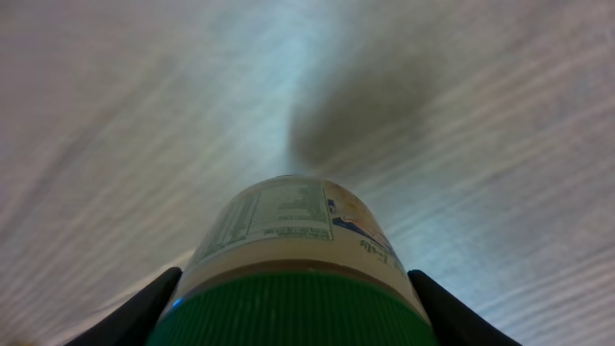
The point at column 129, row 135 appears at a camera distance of 224 mm.
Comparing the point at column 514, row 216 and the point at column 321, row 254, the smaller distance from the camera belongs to the point at column 321, row 254.
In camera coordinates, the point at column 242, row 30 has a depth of 196 mm.
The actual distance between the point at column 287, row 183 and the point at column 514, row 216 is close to 193 mm.
